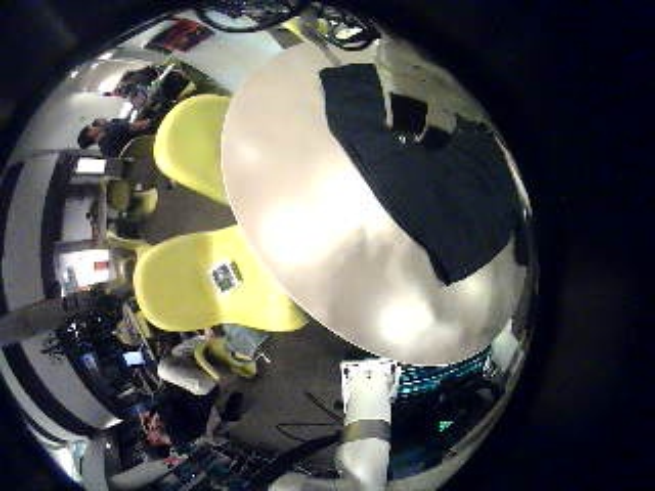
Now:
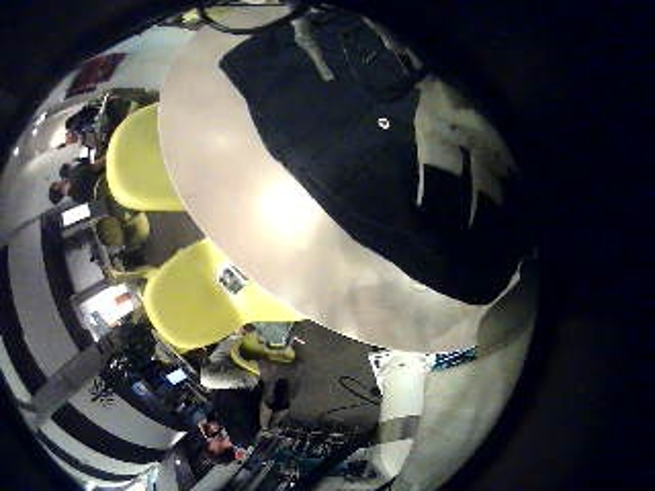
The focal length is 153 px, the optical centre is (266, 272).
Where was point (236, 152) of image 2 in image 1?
[288, 168]
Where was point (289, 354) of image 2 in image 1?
[251, 370]
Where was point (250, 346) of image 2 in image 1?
[215, 351]
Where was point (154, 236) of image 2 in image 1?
[156, 215]
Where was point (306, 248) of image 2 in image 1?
[317, 250]
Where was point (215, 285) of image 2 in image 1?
[206, 277]
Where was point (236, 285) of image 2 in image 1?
[226, 283]
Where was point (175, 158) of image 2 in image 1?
[232, 151]
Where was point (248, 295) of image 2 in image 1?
[234, 296]
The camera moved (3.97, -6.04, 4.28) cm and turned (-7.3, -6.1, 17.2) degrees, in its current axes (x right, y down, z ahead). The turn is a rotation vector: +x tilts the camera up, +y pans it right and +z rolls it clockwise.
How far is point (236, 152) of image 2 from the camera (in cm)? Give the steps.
Match in image 1: (288, 168)
Lens distortion: too large to triangulate
Estimated depth ≈ 16.0 cm
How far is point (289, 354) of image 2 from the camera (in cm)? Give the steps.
Match in image 1: (251, 370)
Lens distortion: too large to triangulate
Estimated depth ≈ 141.3 cm
